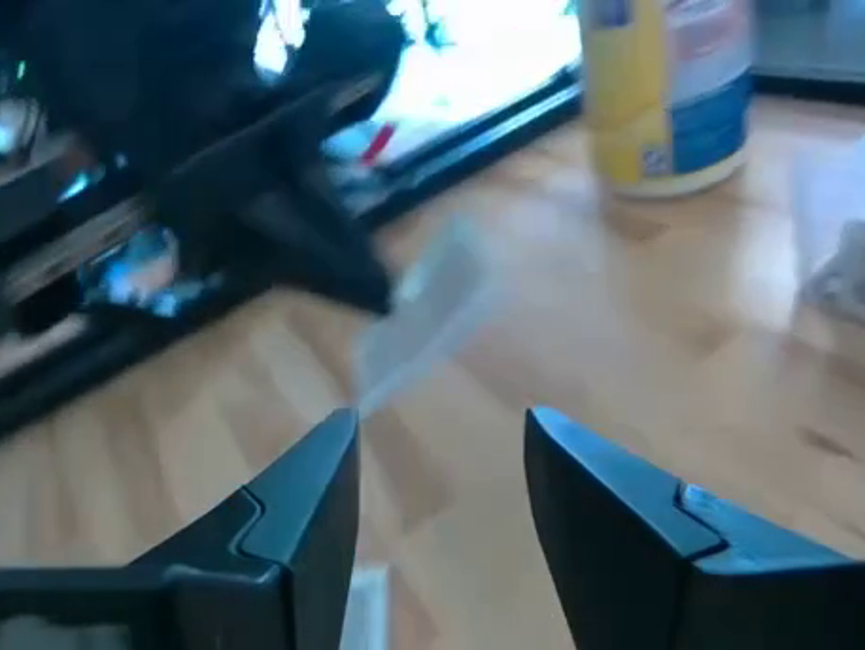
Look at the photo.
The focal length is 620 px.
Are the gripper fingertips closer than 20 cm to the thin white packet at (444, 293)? yes
